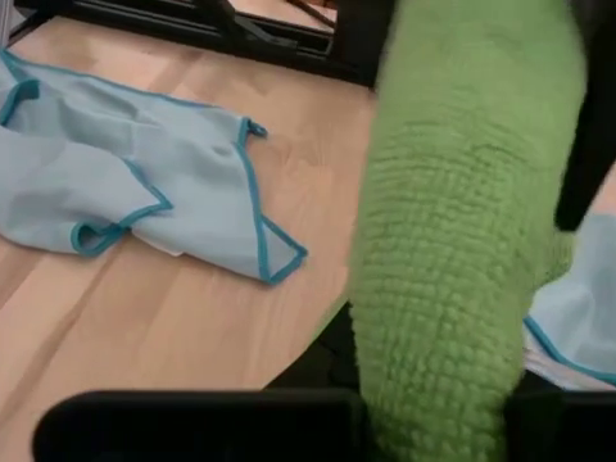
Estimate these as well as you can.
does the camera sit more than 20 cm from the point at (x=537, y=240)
No

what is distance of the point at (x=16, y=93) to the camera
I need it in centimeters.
37.9 cm

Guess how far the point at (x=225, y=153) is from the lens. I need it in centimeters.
36.7 cm

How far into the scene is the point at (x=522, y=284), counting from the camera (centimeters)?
6.8 cm

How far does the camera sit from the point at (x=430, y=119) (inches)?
2.9 in

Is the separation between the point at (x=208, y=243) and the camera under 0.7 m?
Yes

